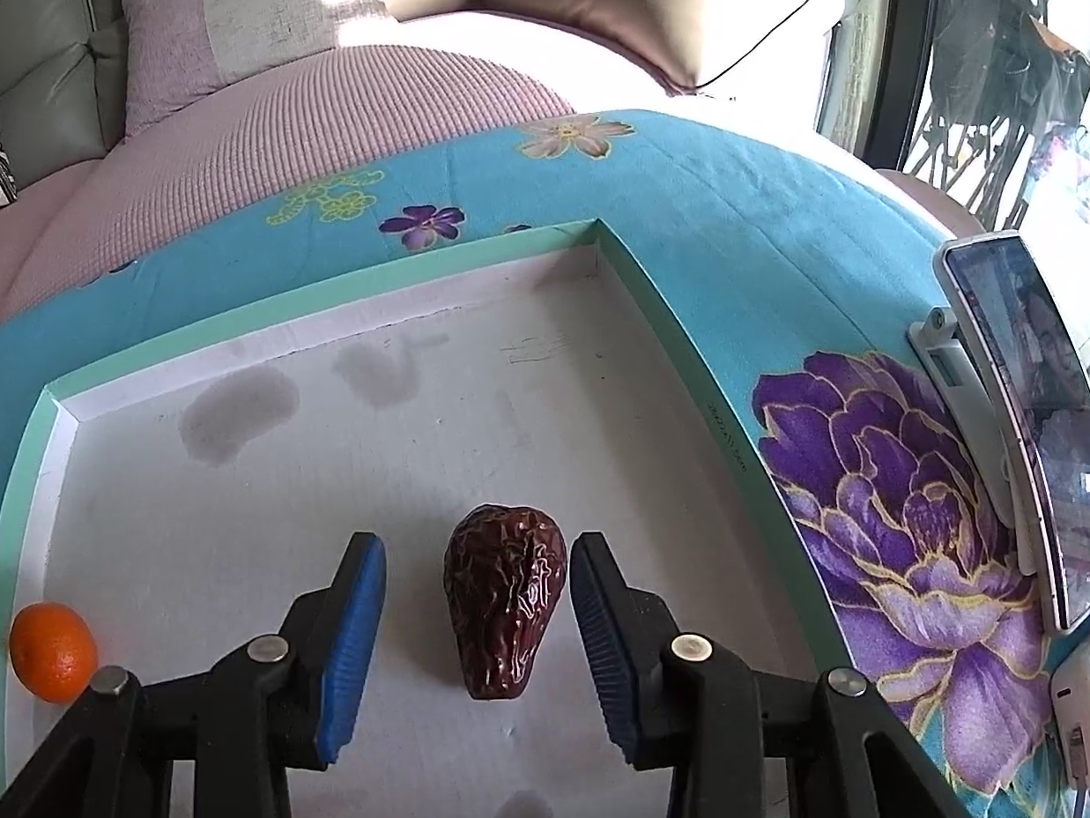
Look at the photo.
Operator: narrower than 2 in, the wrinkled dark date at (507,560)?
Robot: yep
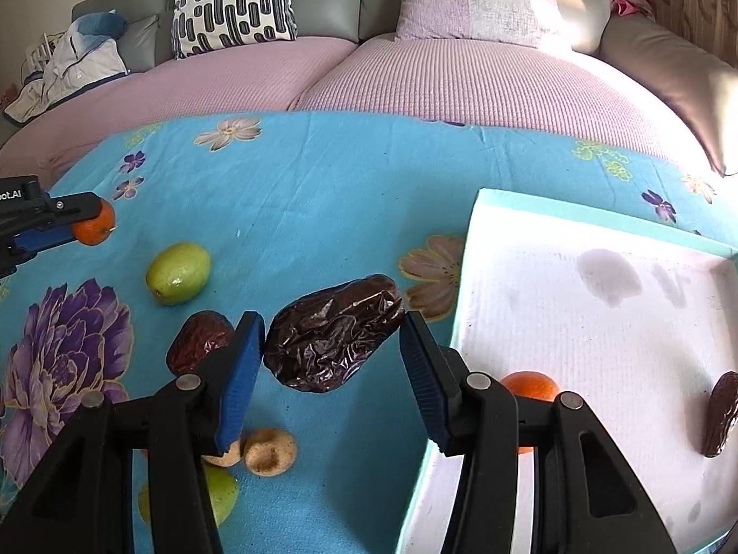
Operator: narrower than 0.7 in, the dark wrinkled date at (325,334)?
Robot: nope
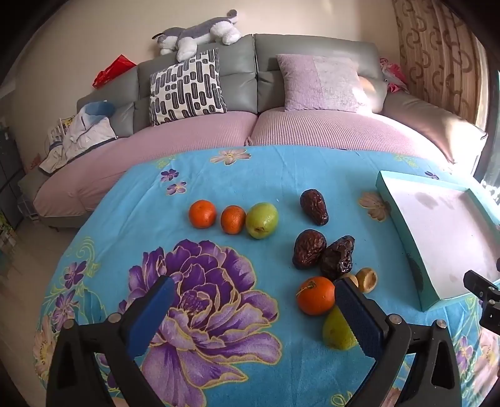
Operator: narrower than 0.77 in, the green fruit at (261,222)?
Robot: nope
